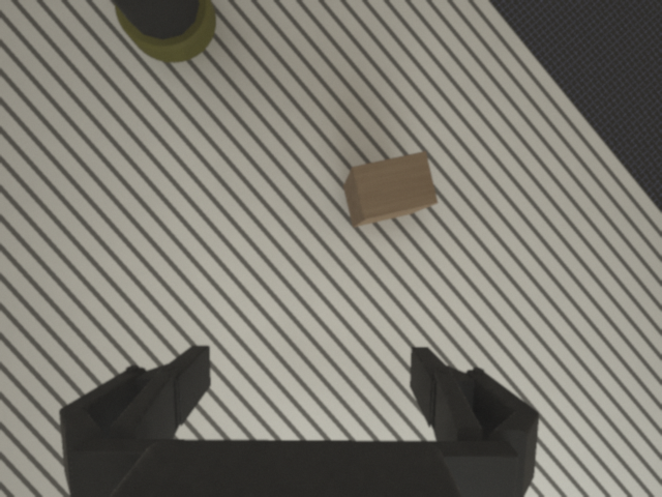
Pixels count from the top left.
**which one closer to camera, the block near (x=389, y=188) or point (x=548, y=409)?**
block near (x=389, y=188)

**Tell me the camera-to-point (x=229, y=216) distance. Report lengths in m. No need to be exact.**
0.30

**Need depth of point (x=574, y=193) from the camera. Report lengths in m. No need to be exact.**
0.32

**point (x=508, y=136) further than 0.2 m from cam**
yes

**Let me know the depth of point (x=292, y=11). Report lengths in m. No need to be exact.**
0.31

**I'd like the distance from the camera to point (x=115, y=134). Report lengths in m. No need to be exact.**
0.29

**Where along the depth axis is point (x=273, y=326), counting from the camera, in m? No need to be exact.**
0.30

